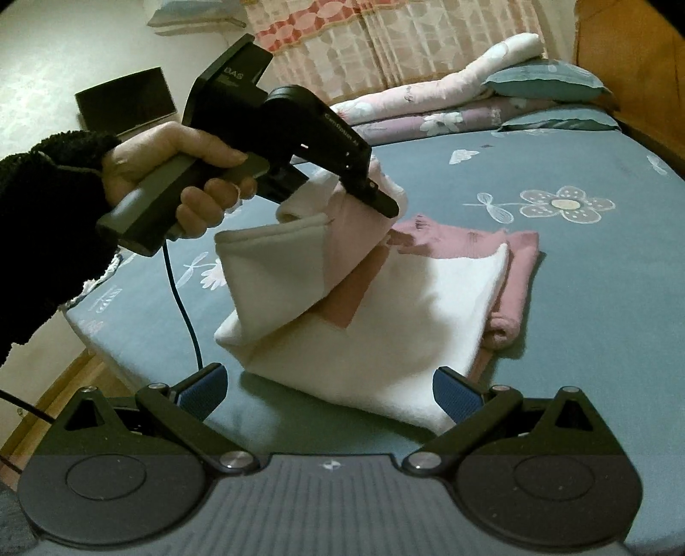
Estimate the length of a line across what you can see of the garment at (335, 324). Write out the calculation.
Real span ≈ 16.3 cm
Edge pixels: (310, 394), (377, 213)
Apparent span = sqrt((377 - 310)^2 + (394 - 213)^2) = 193 px
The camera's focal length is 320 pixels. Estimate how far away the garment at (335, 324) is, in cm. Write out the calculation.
Depth = focal length * real span / apparent span = 320 * 16.3 / 193 = 27.0 cm
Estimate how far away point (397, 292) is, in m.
0.307
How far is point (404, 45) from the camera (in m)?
1.866
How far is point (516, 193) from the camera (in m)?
0.440
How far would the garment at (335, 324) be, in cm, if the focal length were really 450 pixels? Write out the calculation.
Depth = focal length * real span / apparent span = 450 * 16.3 / 193 = 38.0 cm
